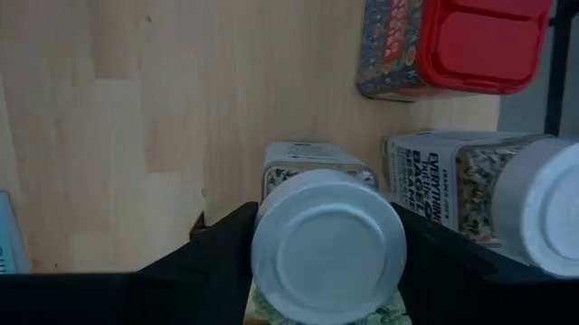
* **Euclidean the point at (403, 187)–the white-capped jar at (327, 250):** 10 cm
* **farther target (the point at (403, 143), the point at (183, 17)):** the point at (183, 17)
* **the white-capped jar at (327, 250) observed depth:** 8 cm
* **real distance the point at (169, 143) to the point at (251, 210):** 25 cm
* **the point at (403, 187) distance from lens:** 17 cm
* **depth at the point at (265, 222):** 8 cm
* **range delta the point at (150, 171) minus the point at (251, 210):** 22 cm
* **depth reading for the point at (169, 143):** 32 cm
